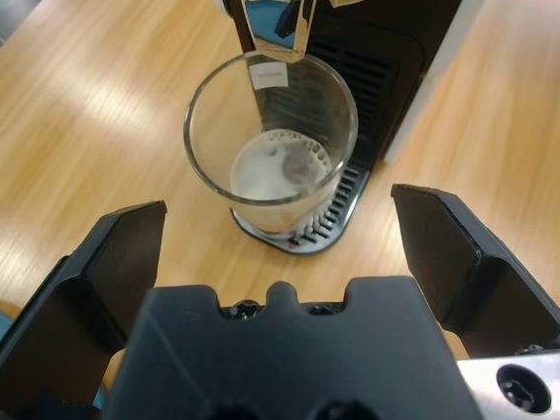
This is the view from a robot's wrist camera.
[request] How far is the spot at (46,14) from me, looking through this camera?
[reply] 30.9 cm
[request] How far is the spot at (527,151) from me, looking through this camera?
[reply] 21.5 cm
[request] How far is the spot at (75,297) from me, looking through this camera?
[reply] 7.3 cm
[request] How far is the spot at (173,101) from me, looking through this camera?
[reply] 25.9 cm
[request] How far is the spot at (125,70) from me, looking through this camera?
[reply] 27.4 cm
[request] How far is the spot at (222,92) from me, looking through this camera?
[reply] 13.5 cm
